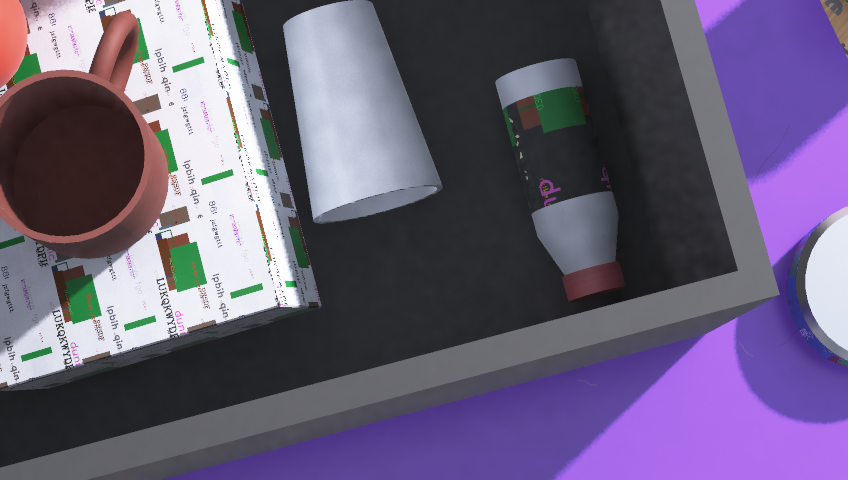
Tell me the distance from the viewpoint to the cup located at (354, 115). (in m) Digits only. 1.004
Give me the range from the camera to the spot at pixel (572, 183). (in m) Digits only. 1.020
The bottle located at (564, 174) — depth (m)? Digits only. 1.021
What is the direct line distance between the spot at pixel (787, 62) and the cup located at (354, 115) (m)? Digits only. 0.239
